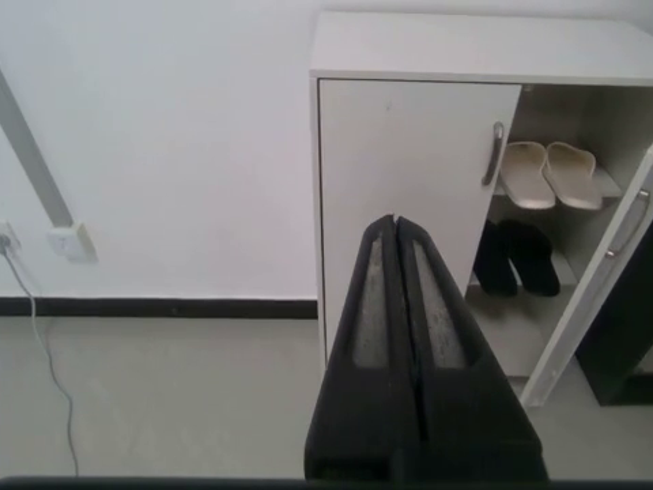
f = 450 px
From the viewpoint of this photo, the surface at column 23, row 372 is 45.5 inches away.
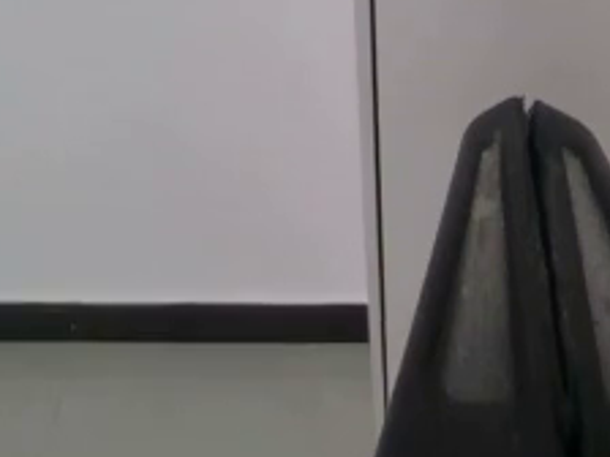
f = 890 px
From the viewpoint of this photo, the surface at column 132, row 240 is 44.5 inches away.
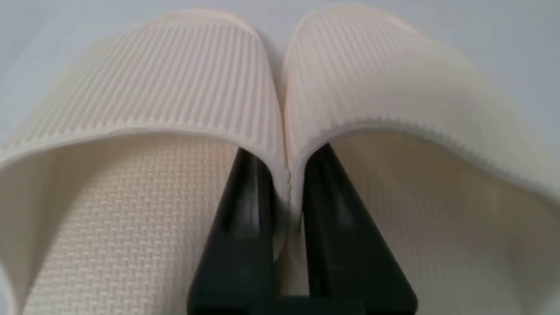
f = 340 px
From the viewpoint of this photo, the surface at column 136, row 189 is 6.7 inches away.
